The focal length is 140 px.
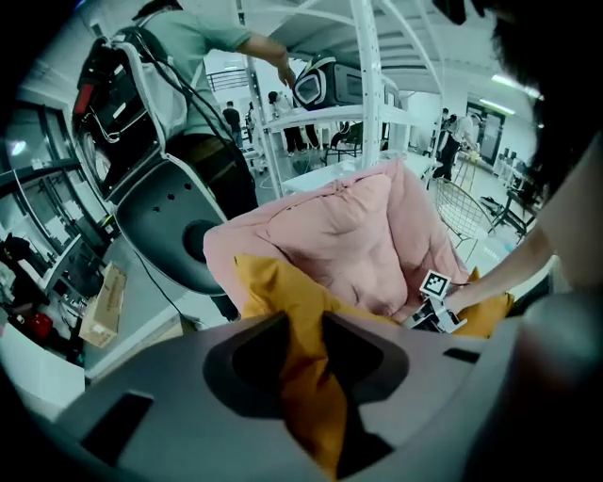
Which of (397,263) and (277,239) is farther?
(397,263)

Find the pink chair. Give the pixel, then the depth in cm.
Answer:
[349, 225], 32.6 cm

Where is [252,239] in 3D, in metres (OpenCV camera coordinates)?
(-0.093, -0.006, 0.262)

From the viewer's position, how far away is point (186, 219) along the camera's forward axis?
1.086 feet

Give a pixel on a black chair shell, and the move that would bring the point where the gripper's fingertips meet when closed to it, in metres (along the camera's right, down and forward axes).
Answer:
[169, 216], offset (-0.377, -0.125, 0.201)

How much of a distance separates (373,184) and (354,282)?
295 mm

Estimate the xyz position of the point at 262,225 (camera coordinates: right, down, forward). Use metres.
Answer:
(-0.079, -0.035, 0.281)

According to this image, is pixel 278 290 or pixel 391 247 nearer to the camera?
pixel 278 290

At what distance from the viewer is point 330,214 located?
31.0 centimetres

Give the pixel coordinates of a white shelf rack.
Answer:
(367, 93)

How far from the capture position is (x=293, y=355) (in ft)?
0.290

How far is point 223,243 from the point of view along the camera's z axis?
0.764 feet

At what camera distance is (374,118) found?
264mm

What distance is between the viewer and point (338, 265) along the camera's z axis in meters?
0.357

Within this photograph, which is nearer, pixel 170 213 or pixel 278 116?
pixel 170 213

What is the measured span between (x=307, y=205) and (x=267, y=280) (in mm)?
231

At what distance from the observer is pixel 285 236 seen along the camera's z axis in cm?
28.3

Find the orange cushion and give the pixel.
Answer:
[283, 281]

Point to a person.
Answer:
(207, 47)

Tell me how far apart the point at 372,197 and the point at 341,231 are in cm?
13.2

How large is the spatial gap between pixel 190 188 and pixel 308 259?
0.336 meters

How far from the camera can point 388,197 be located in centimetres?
38.9
